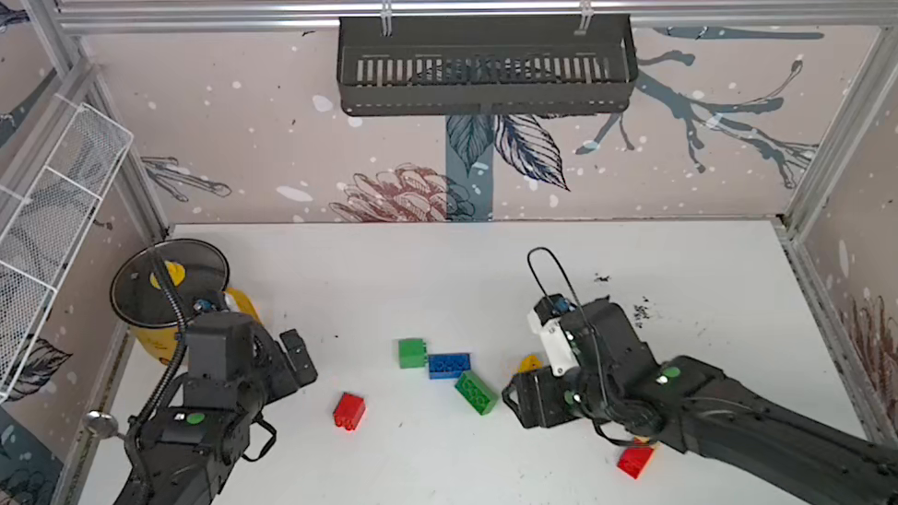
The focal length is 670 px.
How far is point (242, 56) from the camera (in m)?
1.031
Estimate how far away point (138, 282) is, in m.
1.024
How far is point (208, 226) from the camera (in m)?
1.270
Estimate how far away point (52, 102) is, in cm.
90.7
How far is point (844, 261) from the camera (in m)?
1.119
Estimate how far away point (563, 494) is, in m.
0.908
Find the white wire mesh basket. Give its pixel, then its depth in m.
(51, 225), 0.921 m
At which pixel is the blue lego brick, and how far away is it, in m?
(441, 367), 1.015 m
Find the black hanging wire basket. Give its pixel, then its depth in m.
(387, 64), 0.957 m
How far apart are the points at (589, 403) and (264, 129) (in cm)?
72.7
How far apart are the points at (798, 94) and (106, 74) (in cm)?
109.2
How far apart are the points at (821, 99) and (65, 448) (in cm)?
129.2
